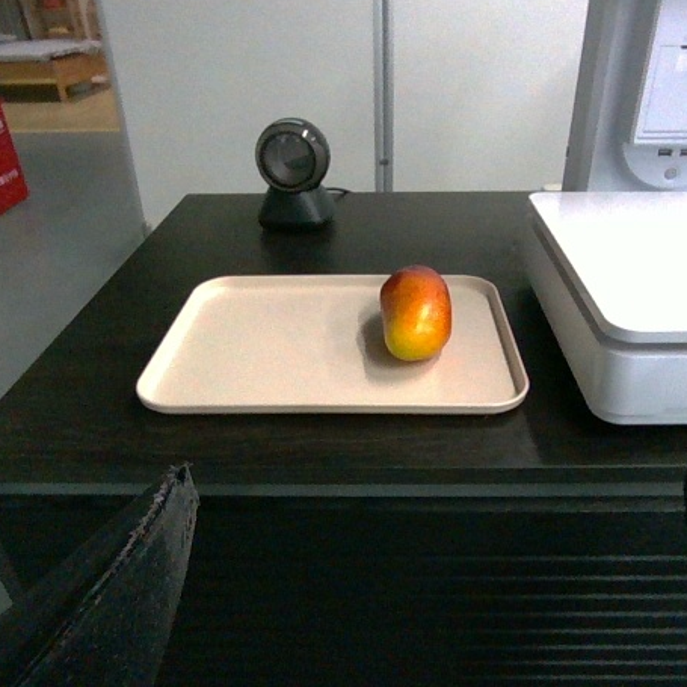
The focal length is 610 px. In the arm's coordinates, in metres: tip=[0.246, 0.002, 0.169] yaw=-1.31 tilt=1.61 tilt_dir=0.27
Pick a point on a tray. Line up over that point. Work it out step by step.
Tray: at (263, 355)
Spot straight below the gripper: below the picture
Error right in the picture: about -0.110 m
Error up in the picture: about 0.375 m
Picture right, in the arm's axes = (cos(yaw), sin(yaw)) = (cos(-1.31), sin(-1.31)) = (0.258, -0.966)
Picture up, in the arm's axes = (-sin(yaw), cos(yaw)) = (0.966, 0.258)
Move = error right * picture right + error up * picture up = -0.110 * (0.258, -0.966) + 0.375 * (0.966, 0.258) = (0.334, 0.203) m
Target = tip + move = (0.246, 0.002) + (0.334, 0.203) = (0.580, 0.205) m
Distance to move = sqrt(0.334^2 + 0.203^2) = 0.391 m
Already lined up (within 0.02 m)? 0.391 >= 0.02, so no
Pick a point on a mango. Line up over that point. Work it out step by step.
Mango: at (415, 311)
Spot straight below the gripper: below the picture
Error right in the picture: about 0.018 m
Error up in the picture: about 0.364 m
Picture right, in the arm's axes = (cos(yaw), sin(yaw)) = (cos(-1.31), sin(-1.31)) = (0.258, -0.966)
Picture up, in the arm's axes = (-sin(yaw), cos(yaw)) = (0.966, 0.258)
Move = error right * picture right + error up * picture up = 0.018 * (0.258, -0.966) + 0.364 * (0.966, 0.258) = (0.356, 0.077) m
Target = tip + move = (0.246, 0.002) + (0.356, 0.077) = (0.602, 0.079) m
Distance to move = sqrt(0.356^2 + 0.077^2) = 0.364 m
Already lined up (within 0.02 m)? 0.364 >= 0.02, so no
